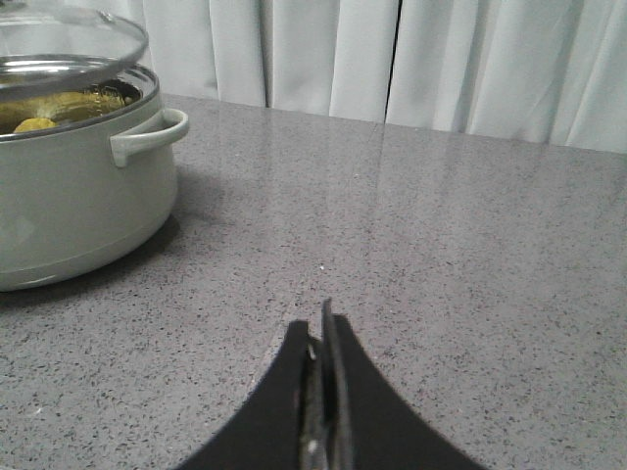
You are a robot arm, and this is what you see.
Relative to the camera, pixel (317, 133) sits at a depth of 71.3 centimetres.
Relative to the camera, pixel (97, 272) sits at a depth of 41.2 centimetres.
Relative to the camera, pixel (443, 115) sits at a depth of 73.7 centimetres.
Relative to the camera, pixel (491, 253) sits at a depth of 46.3 centimetres.
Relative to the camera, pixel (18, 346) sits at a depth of 33.9 centimetres.
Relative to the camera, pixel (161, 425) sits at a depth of 29.1 centimetres.
